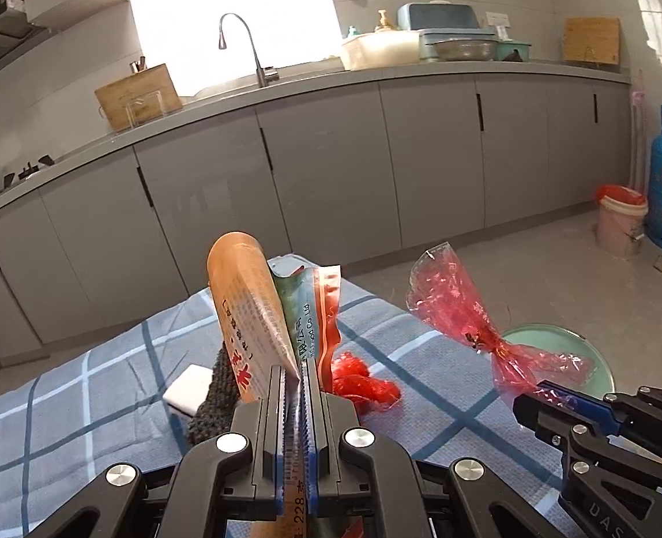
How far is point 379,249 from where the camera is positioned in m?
1.39

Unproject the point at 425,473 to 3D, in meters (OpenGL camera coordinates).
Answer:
(0.024, -0.047, -0.072)

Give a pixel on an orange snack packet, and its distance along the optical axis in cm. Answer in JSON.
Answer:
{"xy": [260, 332], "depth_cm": 13.2}

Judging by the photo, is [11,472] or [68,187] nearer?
[11,472]

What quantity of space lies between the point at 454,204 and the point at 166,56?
1.44 meters

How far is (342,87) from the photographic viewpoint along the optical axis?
3.533ft

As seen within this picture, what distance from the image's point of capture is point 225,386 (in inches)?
11.20

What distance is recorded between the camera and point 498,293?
3.883 feet

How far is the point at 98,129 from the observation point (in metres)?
1.38

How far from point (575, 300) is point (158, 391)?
1.28 metres

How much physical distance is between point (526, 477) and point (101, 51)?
2.00 meters

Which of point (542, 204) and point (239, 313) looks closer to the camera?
point (239, 313)

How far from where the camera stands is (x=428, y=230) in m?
1.40

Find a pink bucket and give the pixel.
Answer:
[621,219]

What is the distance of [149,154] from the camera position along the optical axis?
40.47 inches

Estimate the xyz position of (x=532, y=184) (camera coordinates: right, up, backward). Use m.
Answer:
(0.922, 0.383, -1.402)

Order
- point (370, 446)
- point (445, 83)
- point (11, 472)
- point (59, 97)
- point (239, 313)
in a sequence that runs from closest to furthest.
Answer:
point (370, 446), point (239, 313), point (11, 472), point (445, 83), point (59, 97)

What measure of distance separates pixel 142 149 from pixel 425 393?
1.12 m

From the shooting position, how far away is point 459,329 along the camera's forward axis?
0.19 metres
